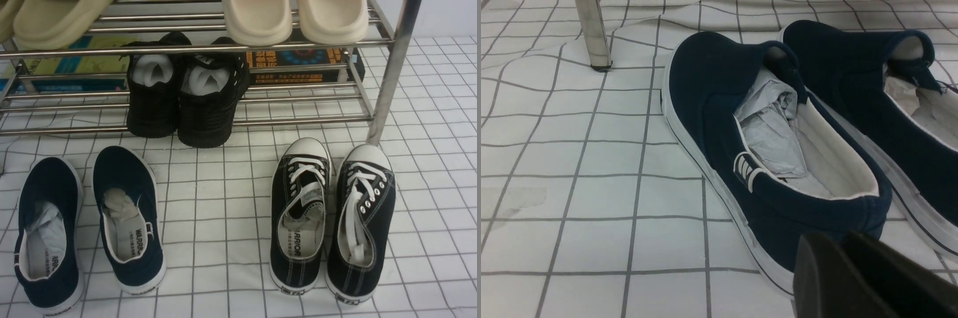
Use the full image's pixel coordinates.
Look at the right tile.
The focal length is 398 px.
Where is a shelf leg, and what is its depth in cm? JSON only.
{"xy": [594, 34], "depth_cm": 37.7}
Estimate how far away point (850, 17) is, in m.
0.475
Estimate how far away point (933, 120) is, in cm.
28.9
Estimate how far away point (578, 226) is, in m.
0.264
